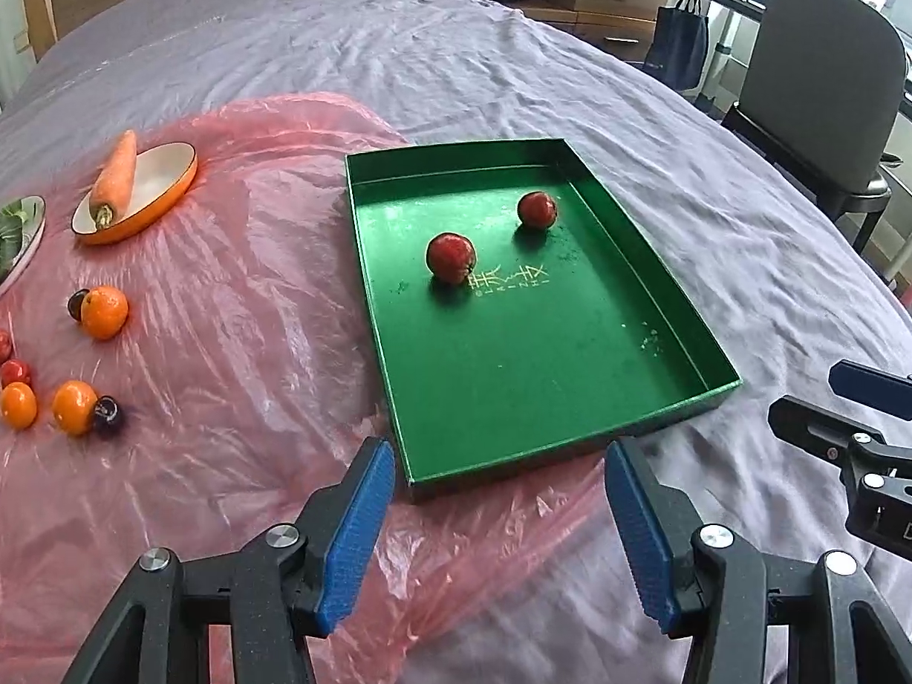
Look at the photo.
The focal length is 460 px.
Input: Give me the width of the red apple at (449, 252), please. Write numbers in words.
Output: four centimetres
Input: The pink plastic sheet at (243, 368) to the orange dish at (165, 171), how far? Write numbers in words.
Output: thirty-three centimetres
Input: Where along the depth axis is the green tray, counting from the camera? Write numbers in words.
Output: thirty-one centimetres
